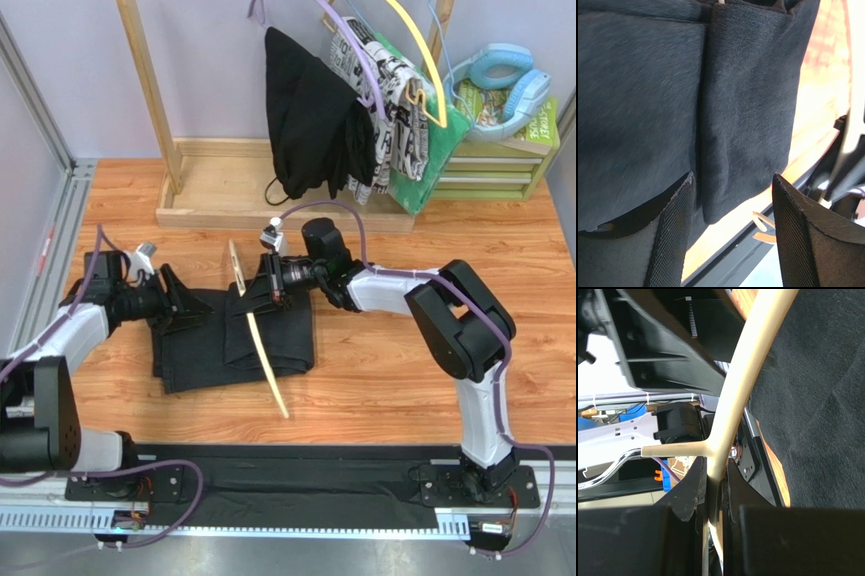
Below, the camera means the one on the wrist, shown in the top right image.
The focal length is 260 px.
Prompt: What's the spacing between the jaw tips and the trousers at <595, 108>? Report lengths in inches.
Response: 3.1 inches

